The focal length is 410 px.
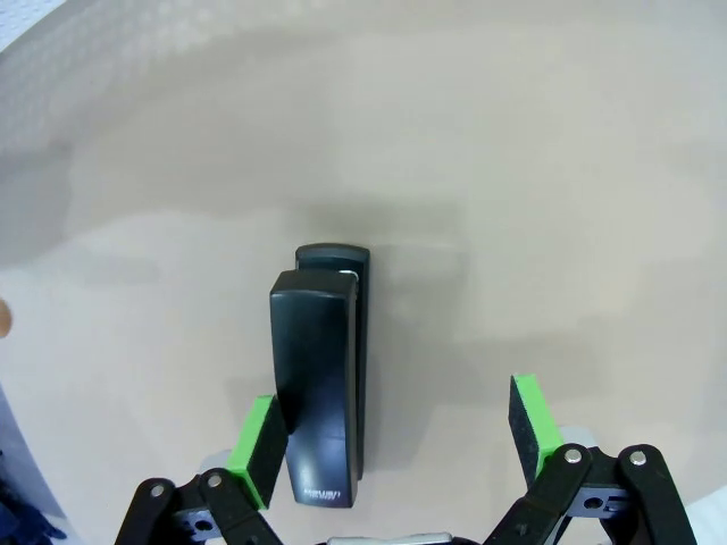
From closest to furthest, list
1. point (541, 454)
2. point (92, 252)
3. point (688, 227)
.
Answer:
point (541, 454), point (688, 227), point (92, 252)

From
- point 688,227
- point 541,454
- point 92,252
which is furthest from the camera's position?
point 92,252

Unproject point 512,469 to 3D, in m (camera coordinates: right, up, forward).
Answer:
(0.081, -0.105, 0.201)

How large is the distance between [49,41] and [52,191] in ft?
0.34

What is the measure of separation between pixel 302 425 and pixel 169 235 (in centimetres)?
11.5

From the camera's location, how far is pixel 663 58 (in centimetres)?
15.4

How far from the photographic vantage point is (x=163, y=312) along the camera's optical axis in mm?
199

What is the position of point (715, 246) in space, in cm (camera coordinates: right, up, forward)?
(19.5, 1.8, 17.0)

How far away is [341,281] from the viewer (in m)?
0.14

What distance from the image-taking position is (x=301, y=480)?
0.539 feet

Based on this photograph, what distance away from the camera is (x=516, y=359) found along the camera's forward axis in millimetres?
190

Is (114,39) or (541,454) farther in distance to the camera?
(114,39)

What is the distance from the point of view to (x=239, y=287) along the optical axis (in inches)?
7.60

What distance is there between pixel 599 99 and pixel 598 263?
0.265ft

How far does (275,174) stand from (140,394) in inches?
5.88

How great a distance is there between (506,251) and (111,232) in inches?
7.94

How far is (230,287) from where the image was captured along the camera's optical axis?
0.19 metres

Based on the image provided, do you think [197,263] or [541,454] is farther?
[197,263]

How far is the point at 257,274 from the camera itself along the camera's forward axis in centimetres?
19.1

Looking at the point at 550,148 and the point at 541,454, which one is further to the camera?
the point at 550,148

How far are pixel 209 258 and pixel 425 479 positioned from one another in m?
0.16

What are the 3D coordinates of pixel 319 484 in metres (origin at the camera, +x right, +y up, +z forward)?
(-0.020, -0.090, 0.165)

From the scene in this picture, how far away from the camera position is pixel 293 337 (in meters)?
0.14
